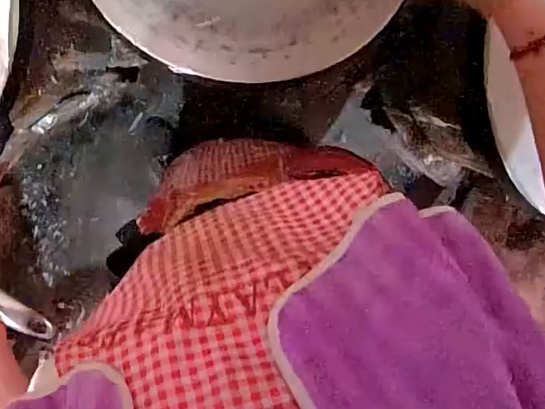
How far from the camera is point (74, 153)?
129.7 centimetres

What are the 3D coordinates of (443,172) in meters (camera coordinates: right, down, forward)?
(0.376, -0.051, 1.031)

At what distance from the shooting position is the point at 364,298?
24.5 cm

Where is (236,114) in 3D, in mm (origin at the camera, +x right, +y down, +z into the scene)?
(-96, -243, 1321)

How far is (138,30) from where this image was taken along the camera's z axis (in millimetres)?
454

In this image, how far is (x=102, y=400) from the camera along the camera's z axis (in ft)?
0.750

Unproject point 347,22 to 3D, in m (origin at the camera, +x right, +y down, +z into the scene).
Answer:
(0.083, -0.177, 0.473)

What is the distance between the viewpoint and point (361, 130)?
1.333 m

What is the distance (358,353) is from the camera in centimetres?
23.0

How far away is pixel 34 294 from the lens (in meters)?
1.414

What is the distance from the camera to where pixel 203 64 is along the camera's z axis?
471 millimetres

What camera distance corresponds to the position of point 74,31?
0.650 m
